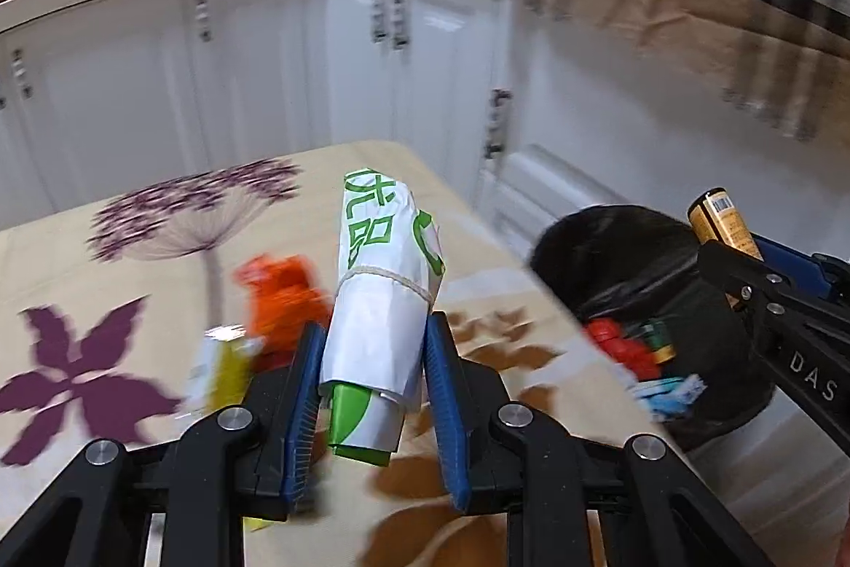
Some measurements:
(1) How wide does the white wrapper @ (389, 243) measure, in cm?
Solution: 2.6
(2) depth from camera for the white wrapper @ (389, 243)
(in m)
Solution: 0.124
